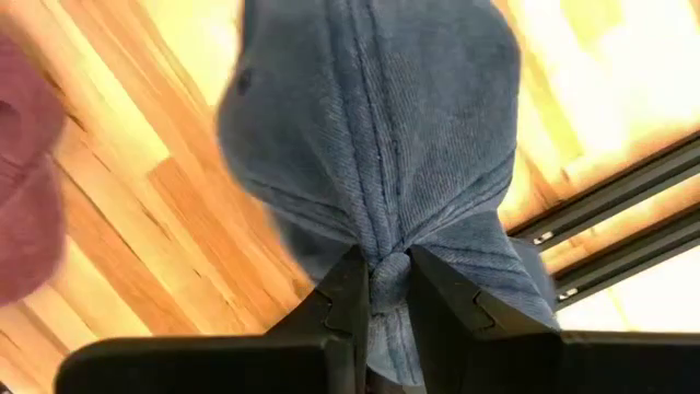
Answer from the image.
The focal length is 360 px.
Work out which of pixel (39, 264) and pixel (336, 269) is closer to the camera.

pixel (336, 269)

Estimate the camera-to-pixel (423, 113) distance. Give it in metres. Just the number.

0.105

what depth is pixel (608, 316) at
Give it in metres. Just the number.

0.313

